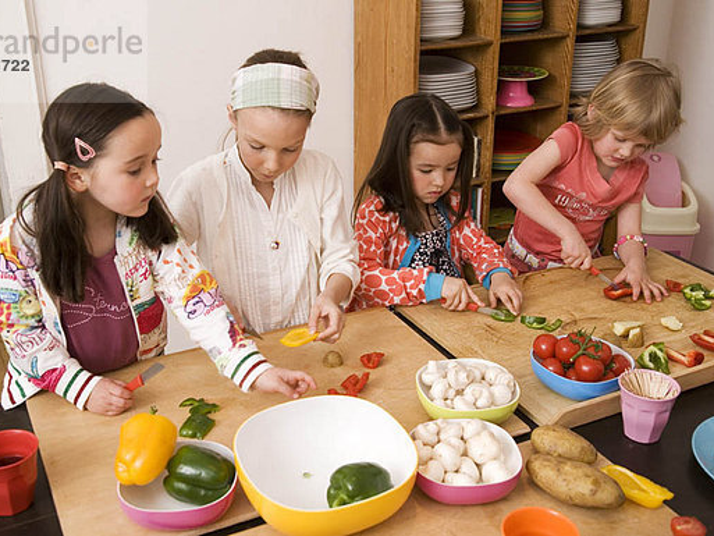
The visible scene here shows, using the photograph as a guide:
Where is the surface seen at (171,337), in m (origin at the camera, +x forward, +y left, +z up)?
(3.29, 0.84, -0.31)

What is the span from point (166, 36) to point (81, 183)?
167cm

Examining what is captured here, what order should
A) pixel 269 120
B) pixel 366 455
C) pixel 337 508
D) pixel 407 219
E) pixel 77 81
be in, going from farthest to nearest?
pixel 77 81 > pixel 407 219 > pixel 269 120 > pixel 366 455 > pixel 337 508

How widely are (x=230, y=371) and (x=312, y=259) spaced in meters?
0.53

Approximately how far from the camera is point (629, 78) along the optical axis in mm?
2116

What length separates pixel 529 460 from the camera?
1225 millimetres

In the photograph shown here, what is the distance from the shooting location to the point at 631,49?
3598 mm

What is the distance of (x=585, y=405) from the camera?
4.57 feet

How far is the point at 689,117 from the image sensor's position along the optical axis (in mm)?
3876

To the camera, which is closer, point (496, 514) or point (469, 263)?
point (496, 514)

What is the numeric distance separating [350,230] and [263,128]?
434mm

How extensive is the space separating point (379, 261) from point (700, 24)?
273cm

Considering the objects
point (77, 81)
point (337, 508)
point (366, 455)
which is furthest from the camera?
point (77, 81)

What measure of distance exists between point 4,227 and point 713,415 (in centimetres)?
144

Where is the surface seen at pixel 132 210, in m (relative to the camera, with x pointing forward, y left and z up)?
(1.43, 0.44, 0.11)

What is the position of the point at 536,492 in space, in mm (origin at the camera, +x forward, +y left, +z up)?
(1208, -298, -372)

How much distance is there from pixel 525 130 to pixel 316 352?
2464 mm

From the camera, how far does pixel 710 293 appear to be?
76.8 inches

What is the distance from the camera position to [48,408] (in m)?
1.41

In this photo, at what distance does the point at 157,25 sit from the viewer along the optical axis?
287 centimetres

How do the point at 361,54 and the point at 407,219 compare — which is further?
the point at 361,54

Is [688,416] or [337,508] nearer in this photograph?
[337,508]

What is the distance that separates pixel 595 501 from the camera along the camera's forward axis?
1139 millimetres
